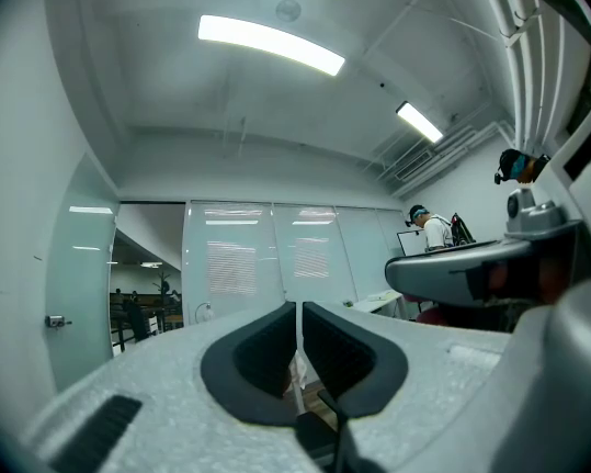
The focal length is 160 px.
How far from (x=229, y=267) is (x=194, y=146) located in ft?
5.874

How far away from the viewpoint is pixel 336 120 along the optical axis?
2053mm

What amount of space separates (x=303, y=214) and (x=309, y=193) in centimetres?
40.6

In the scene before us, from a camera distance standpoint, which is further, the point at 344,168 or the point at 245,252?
the point at 344,168

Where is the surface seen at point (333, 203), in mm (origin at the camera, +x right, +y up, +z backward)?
(626, 533, -2612)

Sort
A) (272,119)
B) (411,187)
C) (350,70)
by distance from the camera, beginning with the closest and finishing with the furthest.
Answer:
(350,70)
(272,119)
(411,187)

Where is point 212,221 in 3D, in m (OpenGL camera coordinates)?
(-0.978, 0.170, -1.821)

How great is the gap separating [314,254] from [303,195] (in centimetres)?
89.4

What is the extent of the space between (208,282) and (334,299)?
1.525 m

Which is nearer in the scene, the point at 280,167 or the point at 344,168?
the point at 280,167

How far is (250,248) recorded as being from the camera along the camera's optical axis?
6.234ft

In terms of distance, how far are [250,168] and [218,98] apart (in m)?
1.025

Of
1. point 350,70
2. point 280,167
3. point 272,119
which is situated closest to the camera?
point 350,70

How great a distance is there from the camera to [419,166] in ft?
8.510

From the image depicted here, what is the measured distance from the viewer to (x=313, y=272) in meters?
2.091

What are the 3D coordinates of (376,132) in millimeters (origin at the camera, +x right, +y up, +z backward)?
(1379, 1749, -2311)

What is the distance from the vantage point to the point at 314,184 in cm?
259.3

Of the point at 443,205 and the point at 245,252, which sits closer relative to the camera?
the point at 245,252

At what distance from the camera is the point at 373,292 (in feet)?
7.656

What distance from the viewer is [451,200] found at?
248.8 centimetres

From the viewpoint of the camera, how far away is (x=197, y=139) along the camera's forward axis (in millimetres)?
2013

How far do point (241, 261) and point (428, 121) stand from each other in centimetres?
295.9

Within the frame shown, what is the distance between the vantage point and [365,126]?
219.6cm
